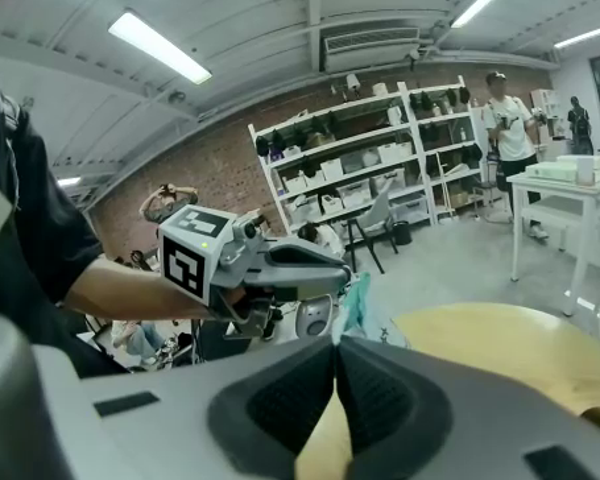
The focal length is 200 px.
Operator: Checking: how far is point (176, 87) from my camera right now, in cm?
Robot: Somewhere near 215.2 cm.
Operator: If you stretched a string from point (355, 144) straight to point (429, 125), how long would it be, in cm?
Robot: Best guess: 106.9 cm.
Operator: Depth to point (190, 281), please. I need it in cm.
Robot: Its depth is about 18.7 cm.
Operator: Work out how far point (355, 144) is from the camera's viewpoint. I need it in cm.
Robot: The camera is 266.5 cm from point (355, 144).
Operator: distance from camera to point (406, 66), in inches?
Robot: It's about 90.9 in away.
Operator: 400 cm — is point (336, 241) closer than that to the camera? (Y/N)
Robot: Y
